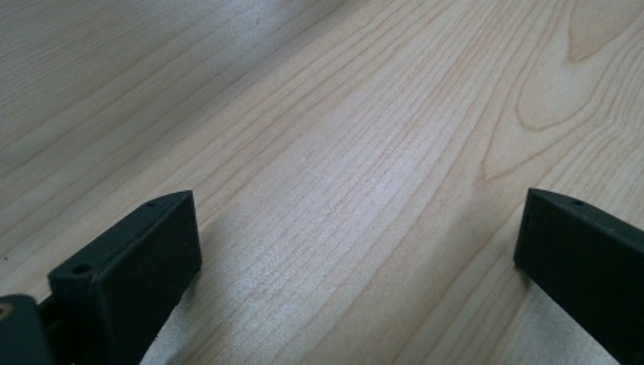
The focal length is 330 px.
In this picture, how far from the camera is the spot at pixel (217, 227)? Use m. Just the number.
0.131
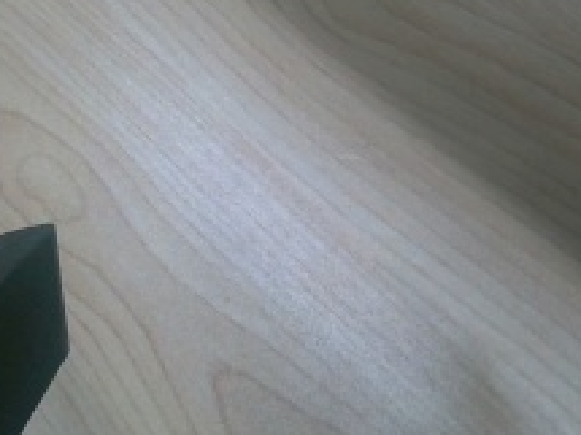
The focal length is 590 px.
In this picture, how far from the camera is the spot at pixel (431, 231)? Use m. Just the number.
0.143
